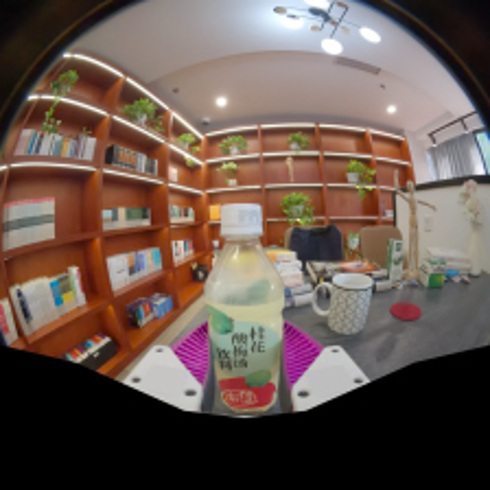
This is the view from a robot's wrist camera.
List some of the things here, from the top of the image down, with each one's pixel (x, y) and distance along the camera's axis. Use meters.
1. green potted plant: [143, 110], 1.137 m
2. green potted plant: [187, 138], 2.015 m
3. green potted plant: [298, 141], 2.191 m
4. green potted plant: [232, 145], 2.345 m
5. green potted plant: [230, 169], 2.448 m
6. green potted plant: [359, 173], 2.051 m
7. wooden bookshelf: [154, 178], 1.479 m
8. green potted plant: [298, 208], 2.265 m
9. beige chair: [372, 241], 1.009 m
10. green white box: [394, 248], 0.459 m
11. white patterned mug: [351, 292], 0.268 m

